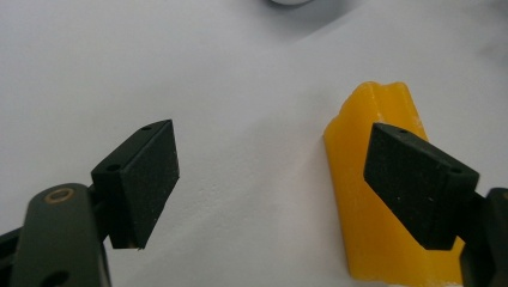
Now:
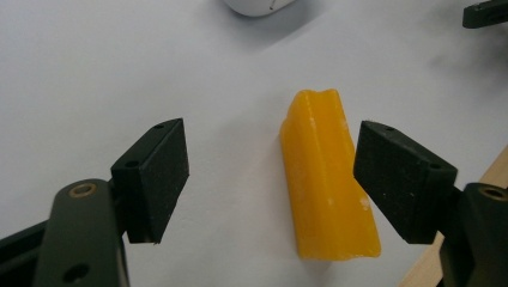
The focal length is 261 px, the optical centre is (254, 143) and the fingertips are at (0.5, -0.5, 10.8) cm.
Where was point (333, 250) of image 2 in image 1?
[420, 275]
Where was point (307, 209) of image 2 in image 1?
[369, 222]
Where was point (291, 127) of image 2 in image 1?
[346, 125]
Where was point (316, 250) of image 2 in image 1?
[385, 272]
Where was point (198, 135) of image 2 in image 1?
[233, 134]
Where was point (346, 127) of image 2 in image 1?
[421, 125]
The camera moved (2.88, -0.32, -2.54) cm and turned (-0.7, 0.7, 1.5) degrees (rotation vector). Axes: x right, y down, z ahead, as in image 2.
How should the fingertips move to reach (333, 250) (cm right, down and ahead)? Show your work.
In image 1: (420, 275)
Lens distortion: small
Corrected for the turn = (420, 275) rotated by (0.7, -0.7, -1.5) degrees = (418, 266)
Parallax in x = 418 - 333 = 85 px
Pixels from centre = 418 - 254 = 164 px
Depth = (focal length * move right - pixels from centre * move ahead) / parallax = (261 * 2.88 - 164 * (-2.54)) / 85 = (751.68 - (-416.56)) / 85 = 1168.24 / 85 = 13.7 cm
Right of the camera = (x - centre x) * depth / focal length = (333 - 254) * 13.7 / 261 = 4.1 cm
Down from the camera = (y - centre y) * depth / focal length = (250 - 143) * 13.7 / 261 = 5.6 cm
From the fingertips = (right, down, depth) - fingertips = (4.1, 5.6, 13.7) - (0.5, -0.5, 10.8) = (3.6, 6.1, 2.9) cm
Would the fingertips close on that exact spot? no
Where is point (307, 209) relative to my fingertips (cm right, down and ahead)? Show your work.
In image 1: (369, 222)
Lens distortion: small
Corrected for the turn = (369, 222) rotated by (0.7, -0.7, -1.5) degrees = (367, 215)
Parallax in x = 367 - 307 = 60 px
Pixels from centre = 367 - 254 = 113 px
Depth = (focal length * move right - pixels from centre * move ahead) / parallax = (261 * 2.88 - 113 * (-2.54)) / 60 = (751.68 - (-287.02)) / 60 = 1038.7 / 60 = 17.3 cm
Right of the camera = (x - centre x) * depth / focal length = (307 - 254) * 17.3 / 261 = 3.5 cm
Down from the camera = (y - centre y) * depth / focal length = (209 - 143) * 17.3 / 261 = 4.4 cm
From the fingertips = (right, down, depth) - fingertips = (3.5, 4.4, 17.3) - (0.5, -0.5, 10.8) = (3.0, 4.9, 6.5) cm
Would the fingertips close on that exact spot? no
